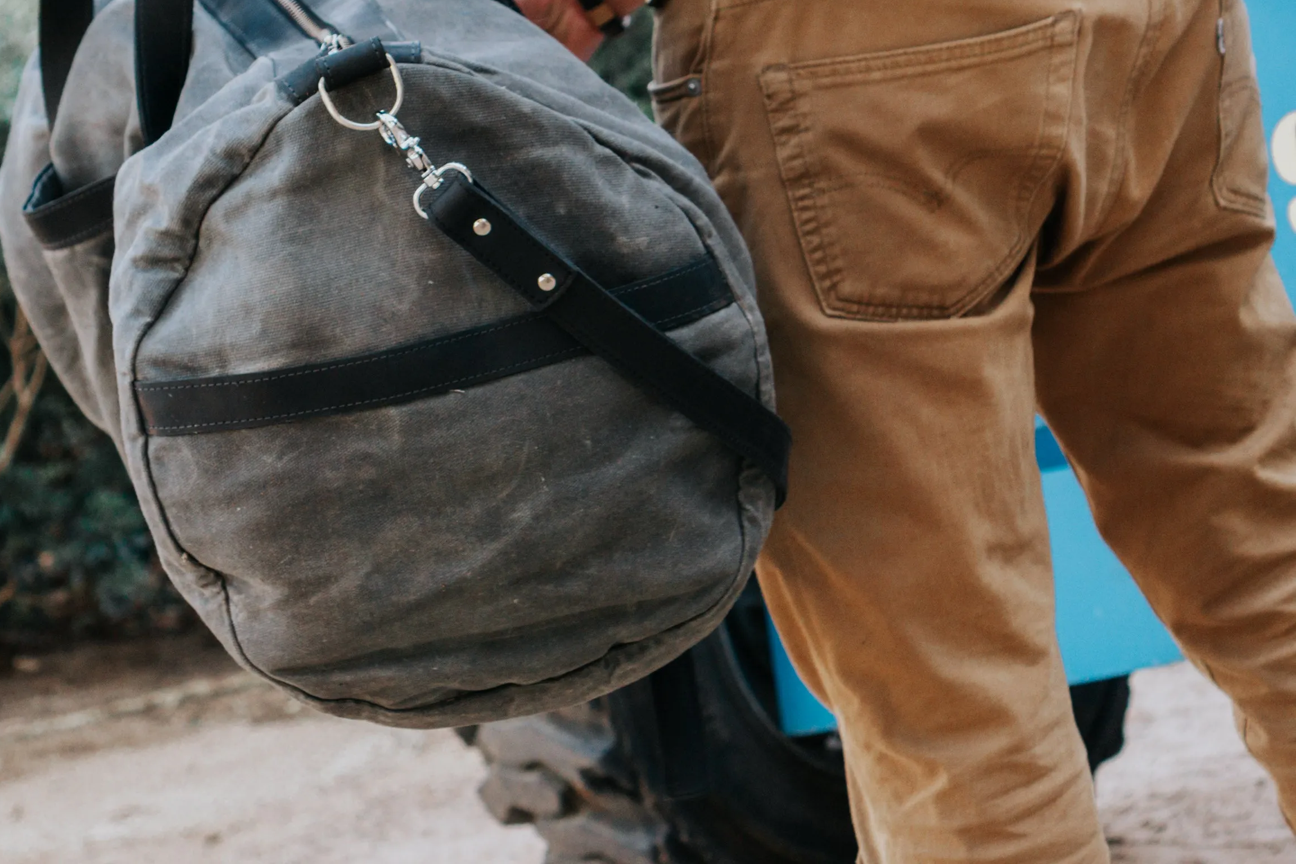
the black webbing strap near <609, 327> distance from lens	45.9 in
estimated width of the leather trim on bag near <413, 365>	1.1 in
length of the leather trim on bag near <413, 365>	12.1 in
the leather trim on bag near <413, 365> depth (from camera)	44.9 in
